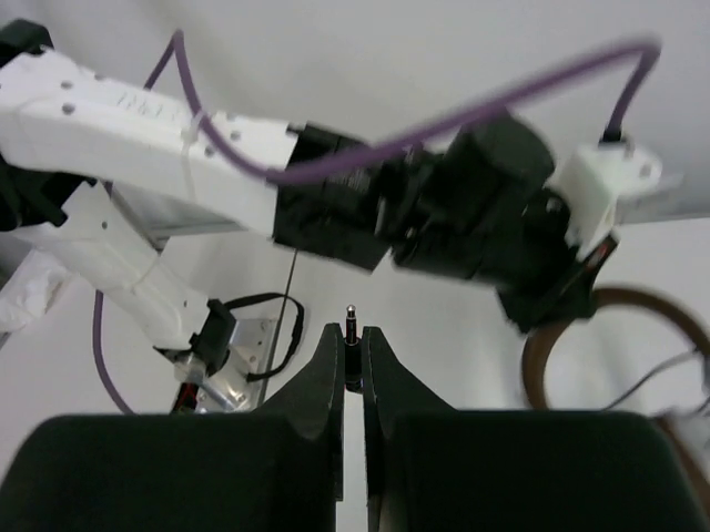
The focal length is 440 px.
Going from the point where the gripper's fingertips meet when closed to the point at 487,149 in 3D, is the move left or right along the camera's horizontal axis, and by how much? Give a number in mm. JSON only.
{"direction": "right", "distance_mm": 67}

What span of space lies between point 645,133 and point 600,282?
0.25m

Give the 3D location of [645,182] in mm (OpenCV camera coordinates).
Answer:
(164, -52, 252)

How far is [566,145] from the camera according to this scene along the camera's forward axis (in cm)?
68.5

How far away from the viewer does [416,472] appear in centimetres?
3.2

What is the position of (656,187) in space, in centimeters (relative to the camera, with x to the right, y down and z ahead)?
(17.1, -4.9, 25.2)

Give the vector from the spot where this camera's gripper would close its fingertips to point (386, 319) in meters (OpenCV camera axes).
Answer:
(0.037, 0.048, 0.485)

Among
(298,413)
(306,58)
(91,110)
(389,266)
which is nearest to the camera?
(298,413)

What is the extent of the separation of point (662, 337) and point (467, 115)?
47.0 cm

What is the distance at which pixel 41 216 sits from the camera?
12.55 inches

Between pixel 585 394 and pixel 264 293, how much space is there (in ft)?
1.56

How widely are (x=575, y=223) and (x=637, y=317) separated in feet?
1.15

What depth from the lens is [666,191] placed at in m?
0.26

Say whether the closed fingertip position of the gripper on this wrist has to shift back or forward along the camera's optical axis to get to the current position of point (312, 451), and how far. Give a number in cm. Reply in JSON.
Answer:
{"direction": "back", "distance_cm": 10.5}

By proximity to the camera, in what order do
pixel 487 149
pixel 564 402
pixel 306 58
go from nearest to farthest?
1. pixel 487 149
2. pixel 564 402
3. pixel 306 58

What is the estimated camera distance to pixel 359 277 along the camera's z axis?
692 mm

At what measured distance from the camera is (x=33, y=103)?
24.6 centimetres

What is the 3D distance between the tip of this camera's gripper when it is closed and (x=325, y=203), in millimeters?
127

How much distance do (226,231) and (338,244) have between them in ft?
1.97

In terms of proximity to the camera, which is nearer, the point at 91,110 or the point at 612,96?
the point at 91,110

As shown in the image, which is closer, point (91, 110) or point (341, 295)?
point (91, 110)

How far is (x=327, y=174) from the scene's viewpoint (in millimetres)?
259

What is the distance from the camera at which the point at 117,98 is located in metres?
0.26

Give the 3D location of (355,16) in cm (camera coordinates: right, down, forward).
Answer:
(-1.0, -32.9, 55.8)

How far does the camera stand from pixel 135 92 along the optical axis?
0.883ft

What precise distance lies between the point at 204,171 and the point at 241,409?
1.337ft

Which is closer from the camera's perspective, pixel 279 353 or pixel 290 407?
pixel 290 407
